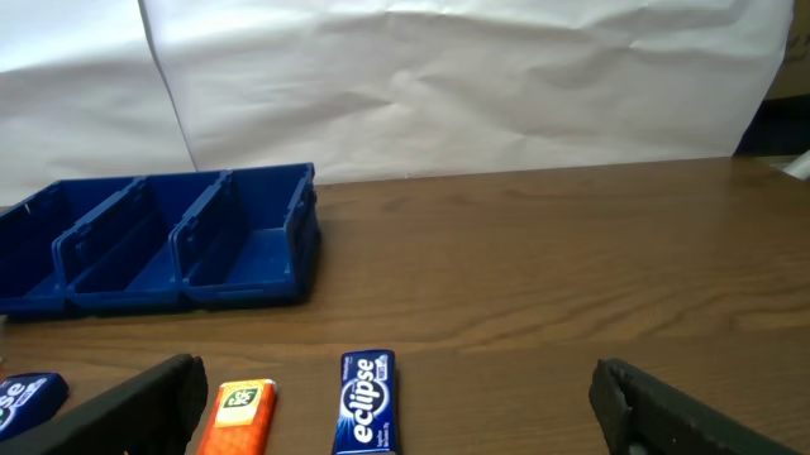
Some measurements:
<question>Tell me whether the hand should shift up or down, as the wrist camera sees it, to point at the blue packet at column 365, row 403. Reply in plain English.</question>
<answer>Go down.</answer>
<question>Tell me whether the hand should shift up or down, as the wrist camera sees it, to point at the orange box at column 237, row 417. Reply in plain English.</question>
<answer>Go down.</answer>
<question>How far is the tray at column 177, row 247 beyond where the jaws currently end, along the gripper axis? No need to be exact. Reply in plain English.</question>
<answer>Around 226 millimetres to go.</answer>
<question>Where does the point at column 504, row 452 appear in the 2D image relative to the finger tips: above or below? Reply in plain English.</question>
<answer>The point at column 504, row 452 appears below the finger tips in the 2D image.</answer>
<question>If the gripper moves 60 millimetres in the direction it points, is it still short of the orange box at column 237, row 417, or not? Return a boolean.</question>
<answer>True</answer>
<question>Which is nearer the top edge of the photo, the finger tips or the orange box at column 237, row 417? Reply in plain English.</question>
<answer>The finger tips are closer to the top edge than the orange box at column 237, row 417.</answer>
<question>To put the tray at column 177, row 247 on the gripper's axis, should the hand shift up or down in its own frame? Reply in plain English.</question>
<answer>Move down.</answer>
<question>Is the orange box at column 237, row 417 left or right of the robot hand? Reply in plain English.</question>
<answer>Pretty sure it's left.</answer>
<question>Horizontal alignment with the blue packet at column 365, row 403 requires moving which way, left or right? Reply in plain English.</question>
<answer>Pretty sure it's left.</answer>
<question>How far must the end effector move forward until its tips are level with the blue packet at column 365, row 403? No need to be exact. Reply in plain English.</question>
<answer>About 104 millimetres, forward only.</answer>
